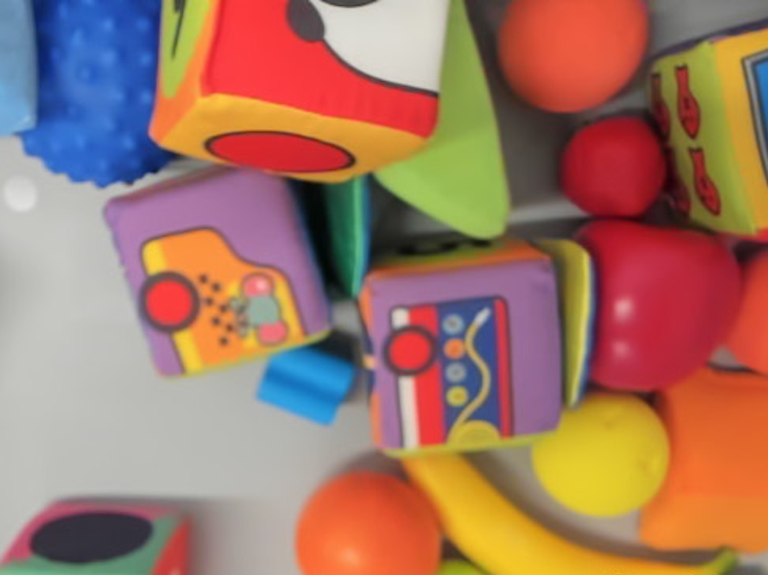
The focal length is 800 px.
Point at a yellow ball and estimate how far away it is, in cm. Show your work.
Pixel: (601, 455)
Edge pixels: (559, 502), (654, 412)
Apparent size = √((654 - 559)² + (502 - 412)²) = 131 px
Physical size ≈ 6.1 cm
Distance = focal length × physical size / apparent size = 800 × 6.1 / 131 = 37.3 cm
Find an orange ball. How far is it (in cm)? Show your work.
Pixel: (367, 542)
Edge pixels: (294, 544), (441, 544)
Apparent size = 441 - 294 = 147 px
Physical size ≈ 7.2 cm
Distance = focal length × physical size / apparent size = 800 × 7.2 / 147 = 39.2 cm
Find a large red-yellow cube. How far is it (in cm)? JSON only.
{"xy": [301, 79], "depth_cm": 23.5}
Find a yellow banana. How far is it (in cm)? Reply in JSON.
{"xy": [530, 545], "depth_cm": 40.6}
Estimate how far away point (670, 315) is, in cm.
33.7
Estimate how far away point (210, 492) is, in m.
0.441
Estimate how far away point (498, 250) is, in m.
0.342
